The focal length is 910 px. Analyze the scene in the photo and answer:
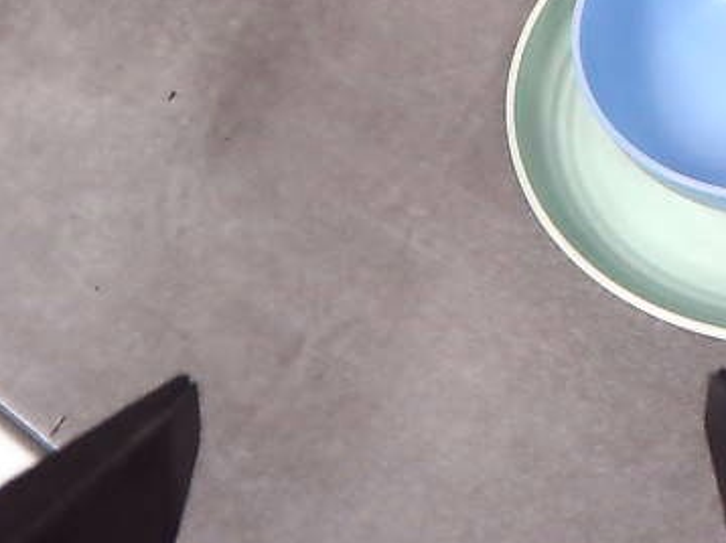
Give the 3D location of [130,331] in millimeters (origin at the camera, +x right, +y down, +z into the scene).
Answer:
(-98, 25, 404)

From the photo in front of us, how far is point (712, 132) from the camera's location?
343 mm

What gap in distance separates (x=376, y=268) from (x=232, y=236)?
0.07m

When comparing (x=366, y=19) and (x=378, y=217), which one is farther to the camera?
(x=366, y=19)

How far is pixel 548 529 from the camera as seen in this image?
31.6 cm

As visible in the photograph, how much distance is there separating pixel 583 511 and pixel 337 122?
0.637 ft

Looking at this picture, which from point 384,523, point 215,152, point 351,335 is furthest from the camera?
point 215,152

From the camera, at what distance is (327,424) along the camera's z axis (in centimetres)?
35.8

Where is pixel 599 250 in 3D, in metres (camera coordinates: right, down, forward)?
(0.088, -0.008, 0.336)

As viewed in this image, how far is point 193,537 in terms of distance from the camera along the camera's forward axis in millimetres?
361

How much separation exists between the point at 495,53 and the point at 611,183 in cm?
8.4

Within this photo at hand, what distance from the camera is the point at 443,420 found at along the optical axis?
342 mm

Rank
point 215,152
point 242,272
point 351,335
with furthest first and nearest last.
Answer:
point 215,152, point 242,272, point 351,335

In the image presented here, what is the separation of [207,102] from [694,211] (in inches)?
9.05

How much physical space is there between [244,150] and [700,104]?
0.20m

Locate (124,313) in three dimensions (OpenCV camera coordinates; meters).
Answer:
(-0.102, 0.017, 0.409)

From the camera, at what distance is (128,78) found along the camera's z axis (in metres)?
0.46

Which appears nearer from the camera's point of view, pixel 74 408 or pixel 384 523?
pixel 384 523

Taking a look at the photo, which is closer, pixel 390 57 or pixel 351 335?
pixel 351 335

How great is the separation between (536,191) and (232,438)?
15.2 centimetres

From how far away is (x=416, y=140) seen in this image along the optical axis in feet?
1.28

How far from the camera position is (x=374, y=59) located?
1.348 ft

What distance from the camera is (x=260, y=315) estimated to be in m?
0.39
